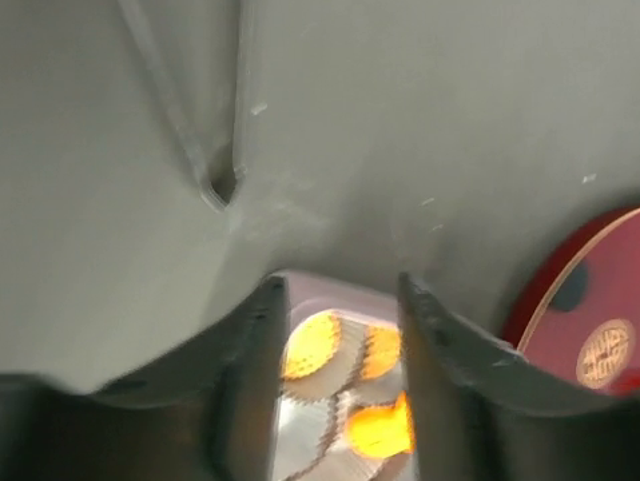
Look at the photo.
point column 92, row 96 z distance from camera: 9.5 in.
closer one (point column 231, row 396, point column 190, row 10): Point column 231, row 396.
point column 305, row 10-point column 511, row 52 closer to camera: Point column 305, row 10.
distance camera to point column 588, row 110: 15.0 in.
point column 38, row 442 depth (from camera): 1.5 in.
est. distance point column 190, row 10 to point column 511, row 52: 8.2 in.
